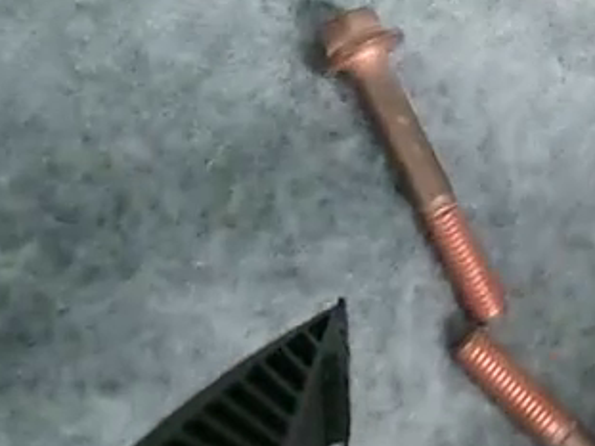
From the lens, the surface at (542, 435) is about 0.19 metres away.
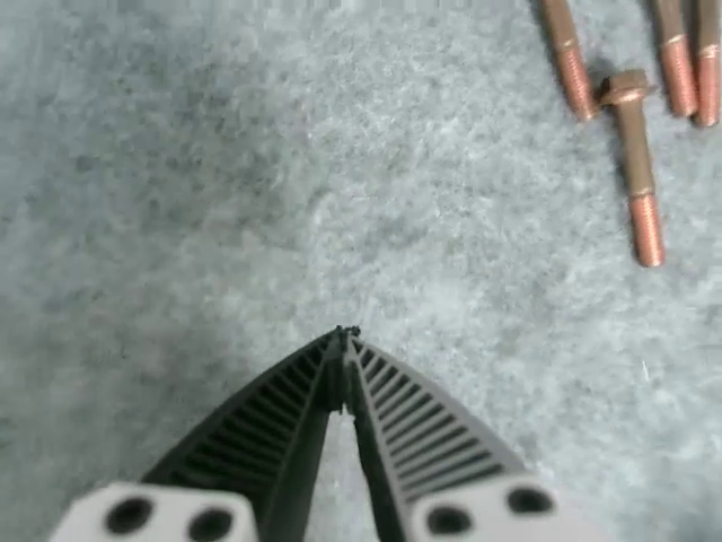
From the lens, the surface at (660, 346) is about 0.20 metres away.
